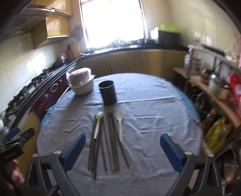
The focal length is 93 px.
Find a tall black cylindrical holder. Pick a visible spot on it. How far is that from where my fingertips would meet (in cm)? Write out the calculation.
Where the fingertips would meet: pixel (122, 131), depth ~ 12.9 cm
Tall black cylindrical holder: pixel (108, 94), depth ~ 42.4 cm
Forward = object depth - fingertip depth = 42.4 - 12.9 = 29.5 cm
Right of the fingertips ~ -6.2 cm
Down from the fingertips ~ -9.1 cm
Total distance = sqrt(forward**2 + right**2 + down**2) = sqrt(29.5**2 + (-6.2)**2 + (-9.1)**2) = 31.5 cm
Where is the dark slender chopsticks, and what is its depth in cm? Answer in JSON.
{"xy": [112, 138], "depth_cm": 31.8}
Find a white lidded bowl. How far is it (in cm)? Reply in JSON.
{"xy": [82, 85], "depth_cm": 51.0}
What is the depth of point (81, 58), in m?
1.056
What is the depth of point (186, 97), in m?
0.429
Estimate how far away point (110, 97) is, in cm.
43.6
